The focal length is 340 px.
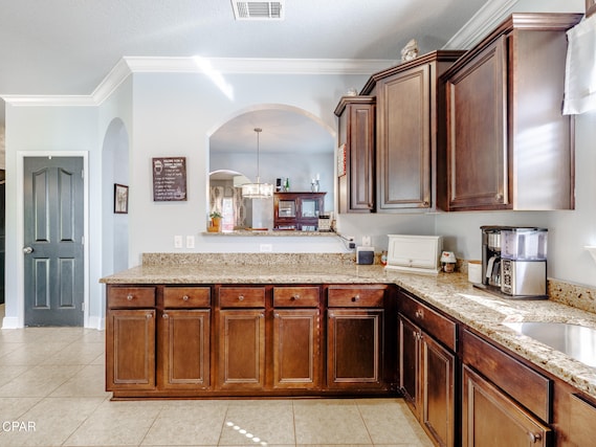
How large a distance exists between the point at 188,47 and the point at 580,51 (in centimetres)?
263

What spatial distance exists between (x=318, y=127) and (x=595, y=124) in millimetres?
4213

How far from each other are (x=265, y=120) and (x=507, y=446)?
4.77 m

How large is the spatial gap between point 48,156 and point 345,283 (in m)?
3.85

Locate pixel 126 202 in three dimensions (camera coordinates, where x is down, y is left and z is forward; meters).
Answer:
(-0.27, 2.23, 4.41)

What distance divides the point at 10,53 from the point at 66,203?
65.7 inches

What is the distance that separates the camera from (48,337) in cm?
369

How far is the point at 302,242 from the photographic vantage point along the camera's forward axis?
314 centimetres

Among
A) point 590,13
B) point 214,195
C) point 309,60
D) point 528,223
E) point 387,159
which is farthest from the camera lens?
point 214,195

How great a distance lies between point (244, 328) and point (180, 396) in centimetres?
68

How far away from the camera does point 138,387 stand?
238 centimetres

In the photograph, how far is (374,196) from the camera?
2.72 m

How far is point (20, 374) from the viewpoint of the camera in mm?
2819

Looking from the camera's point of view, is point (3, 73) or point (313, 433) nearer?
point (313, 433)

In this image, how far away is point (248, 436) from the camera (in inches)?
81.5

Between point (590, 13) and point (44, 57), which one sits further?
point (44, 57)

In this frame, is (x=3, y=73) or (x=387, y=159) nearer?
(x=387, y=159)

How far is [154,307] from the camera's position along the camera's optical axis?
238cm

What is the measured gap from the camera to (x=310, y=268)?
2.84 meters

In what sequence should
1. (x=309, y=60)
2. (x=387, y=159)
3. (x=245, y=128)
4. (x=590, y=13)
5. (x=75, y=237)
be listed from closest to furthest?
(x=590, y=13) < (x=387, y=159) < (x=309, y=60) < (x=75, y=237) < (x=245, y=128)

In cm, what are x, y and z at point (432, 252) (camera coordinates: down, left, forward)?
(22, -102, 259)

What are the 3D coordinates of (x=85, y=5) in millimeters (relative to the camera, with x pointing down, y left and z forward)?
(-1474, 1438, 2289)

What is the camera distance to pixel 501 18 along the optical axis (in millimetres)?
2289
